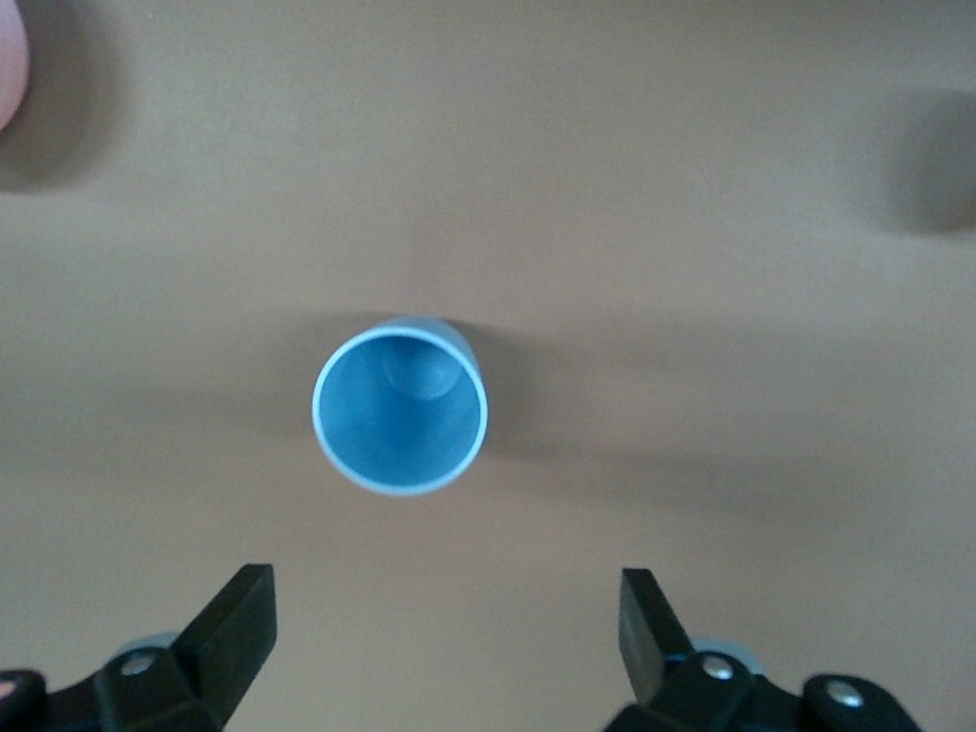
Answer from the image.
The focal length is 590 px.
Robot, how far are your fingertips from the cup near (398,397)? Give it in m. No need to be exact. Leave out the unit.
0.21

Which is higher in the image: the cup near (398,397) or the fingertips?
the cup near (398,397)

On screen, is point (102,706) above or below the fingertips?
below

